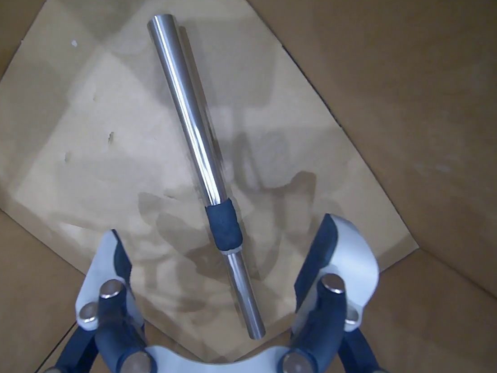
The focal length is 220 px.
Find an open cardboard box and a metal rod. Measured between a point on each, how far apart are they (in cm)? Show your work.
Open cardboard box: pixel (57, 163), depth: about 14.8 cm
Metal rod: pixel (190, 122), depth: about 12.3 cm
Offset in the image plane: about 9.7 cm
Depth offset = 14.8 - 12.3 = 2.5 cm
Total distance = sqrt(offset in the image plane^2 + depth offset^2) = sqrt(9.7^2 + 2.5^2) = 10.0 cm
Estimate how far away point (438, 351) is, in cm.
11.1
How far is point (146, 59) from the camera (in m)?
0.12
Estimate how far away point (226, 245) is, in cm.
14.4
